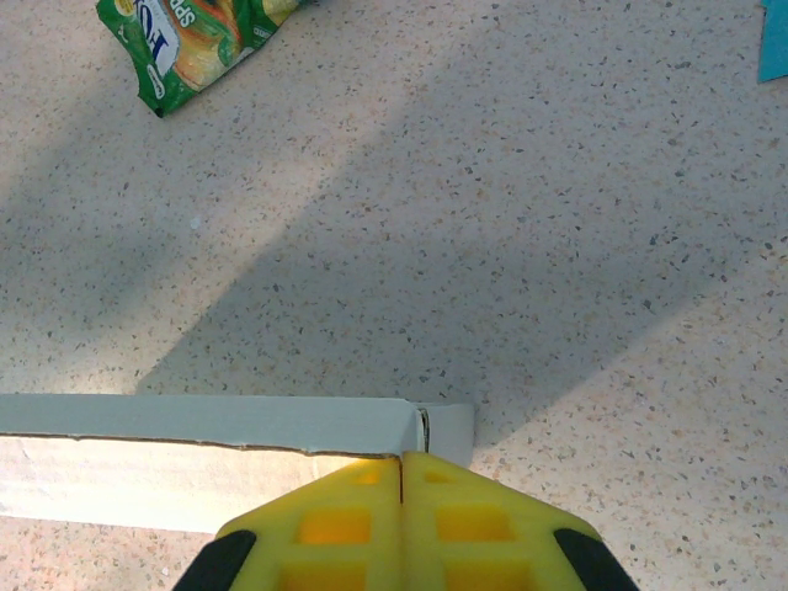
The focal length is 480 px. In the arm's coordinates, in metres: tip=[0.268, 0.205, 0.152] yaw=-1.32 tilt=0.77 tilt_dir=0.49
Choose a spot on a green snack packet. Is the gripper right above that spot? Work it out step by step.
Green snack packet: at (181, 43)
Spot straight below the gripper: (467, 456)
Error right in the image ~ -0.164 m
Error up in the image ~ 0.245 m
Image right, in the arm's axes = (cos(yaw), sin(yaw)) = (cos(-1.32), sin(-1.32)) = (0.248, -0.969)
Image up, in the arm's axes = (-sin(yaw), cos(yaw)) = (0.969, 0.248)
Move = error right * image right + error up * image up = -0.164 * (0.248, -0.969) + 0.245 * (0.969, 0.248) = (0.197, 0.220) m
Target = tip + move = (0.268, 0.205) + (0.197, 0.220) = (0.465, 0.425) m
Distance to move = sqrt(0.197**2 + 0.220**2) = 0.295 m
Lined up (within 0.02 m)? 0.295 >= 0.02, so no
